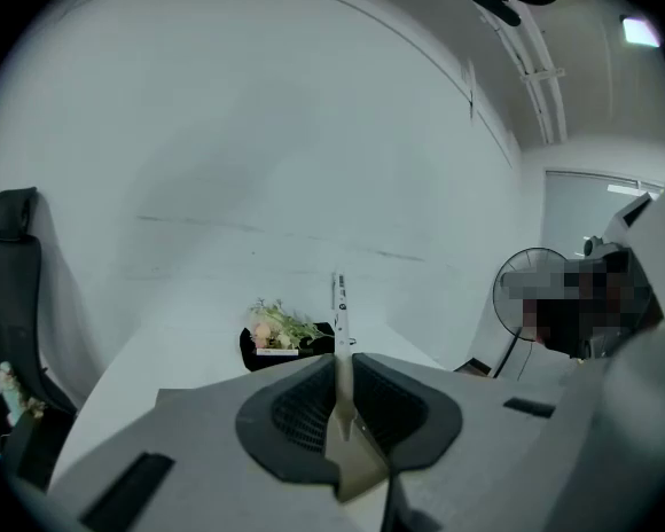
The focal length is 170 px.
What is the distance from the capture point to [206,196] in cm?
37.1

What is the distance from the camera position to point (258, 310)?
442 mm

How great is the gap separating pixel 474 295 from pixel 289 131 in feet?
4.951

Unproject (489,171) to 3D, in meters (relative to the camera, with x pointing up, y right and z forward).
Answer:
(0.671, 1.079, 0.859)

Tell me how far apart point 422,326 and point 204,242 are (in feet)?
3.385

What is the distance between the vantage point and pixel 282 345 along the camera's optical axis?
40.4 centimetres

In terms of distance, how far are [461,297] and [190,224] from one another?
1421mm

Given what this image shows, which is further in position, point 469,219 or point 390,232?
point 469,219

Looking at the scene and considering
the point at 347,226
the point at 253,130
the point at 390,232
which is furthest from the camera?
the point at 390,232

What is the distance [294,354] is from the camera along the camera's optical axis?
39.1cm

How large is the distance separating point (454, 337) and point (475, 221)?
0.882 m

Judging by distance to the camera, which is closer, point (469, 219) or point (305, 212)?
point (305, 212)

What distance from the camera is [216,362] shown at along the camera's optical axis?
1.128 ft

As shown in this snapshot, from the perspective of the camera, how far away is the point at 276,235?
1.533 feet

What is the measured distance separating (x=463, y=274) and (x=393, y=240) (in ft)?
2.250

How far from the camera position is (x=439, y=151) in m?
0.635

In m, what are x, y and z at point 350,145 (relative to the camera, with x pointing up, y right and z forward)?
(0.383, 0.053, 0.483)

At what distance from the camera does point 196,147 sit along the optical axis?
0.328 meters

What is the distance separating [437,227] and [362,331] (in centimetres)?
58.3

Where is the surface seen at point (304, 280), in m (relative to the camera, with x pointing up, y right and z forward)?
(-0.044, -0.087, 0.529)

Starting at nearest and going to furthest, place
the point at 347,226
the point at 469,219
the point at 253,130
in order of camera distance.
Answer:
the point at 253,130 < the point at 347,226 < the point at 469,219

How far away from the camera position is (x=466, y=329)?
46.98 inches

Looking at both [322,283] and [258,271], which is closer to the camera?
[258,271]
